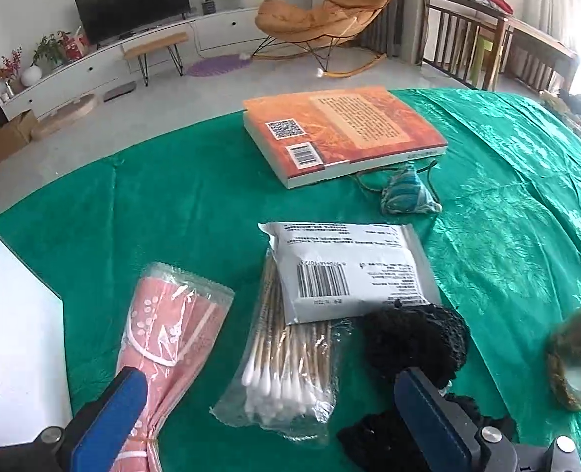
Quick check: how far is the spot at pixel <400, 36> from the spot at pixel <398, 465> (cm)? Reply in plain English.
Around 270.9 centimetres, point to point.
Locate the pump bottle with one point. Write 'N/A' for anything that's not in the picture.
N/A
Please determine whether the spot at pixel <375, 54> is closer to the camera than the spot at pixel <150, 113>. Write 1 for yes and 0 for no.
0
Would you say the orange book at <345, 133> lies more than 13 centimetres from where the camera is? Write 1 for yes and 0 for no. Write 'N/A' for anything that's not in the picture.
1
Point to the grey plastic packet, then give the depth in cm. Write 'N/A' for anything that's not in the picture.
<352, 272>, 19.7 centimetres
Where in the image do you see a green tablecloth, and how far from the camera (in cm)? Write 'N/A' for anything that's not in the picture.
<176, 200>, 29.1 centimetres
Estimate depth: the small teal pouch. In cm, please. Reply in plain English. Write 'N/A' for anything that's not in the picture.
I'd say 25.0 centimetres.
